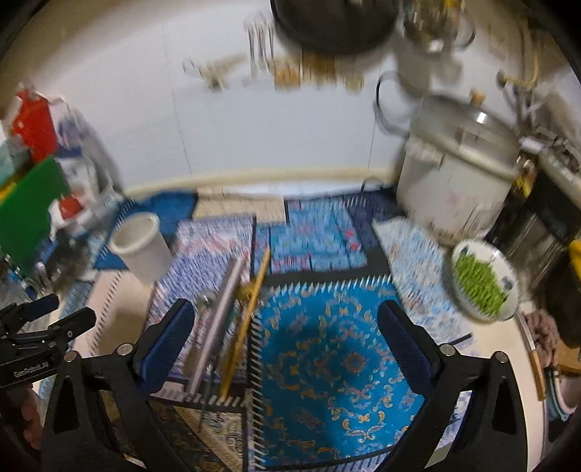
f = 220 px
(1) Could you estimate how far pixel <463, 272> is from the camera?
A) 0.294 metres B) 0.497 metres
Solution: A) 0.294 metres
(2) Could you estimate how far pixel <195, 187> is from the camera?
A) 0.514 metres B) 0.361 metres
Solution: A) 0.514 metres
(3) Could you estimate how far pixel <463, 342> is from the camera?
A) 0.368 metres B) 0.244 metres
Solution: B) 0.244 metres
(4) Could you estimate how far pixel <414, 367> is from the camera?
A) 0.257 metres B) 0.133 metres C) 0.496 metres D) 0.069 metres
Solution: D) 0.069 metres
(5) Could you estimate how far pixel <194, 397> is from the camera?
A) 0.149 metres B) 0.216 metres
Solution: B) 0.216 metres
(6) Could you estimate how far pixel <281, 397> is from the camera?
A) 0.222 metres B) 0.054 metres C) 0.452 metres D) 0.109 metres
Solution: A) 0.222 metres
